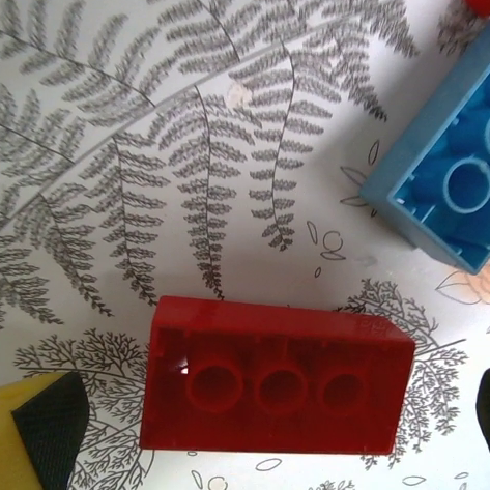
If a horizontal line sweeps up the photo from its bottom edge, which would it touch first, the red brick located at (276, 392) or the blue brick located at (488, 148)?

the red brick

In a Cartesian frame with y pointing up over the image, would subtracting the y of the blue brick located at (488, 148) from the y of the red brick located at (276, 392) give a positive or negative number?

negative

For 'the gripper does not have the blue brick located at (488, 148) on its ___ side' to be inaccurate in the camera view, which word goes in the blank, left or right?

right

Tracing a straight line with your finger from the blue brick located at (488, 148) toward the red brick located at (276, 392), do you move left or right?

left

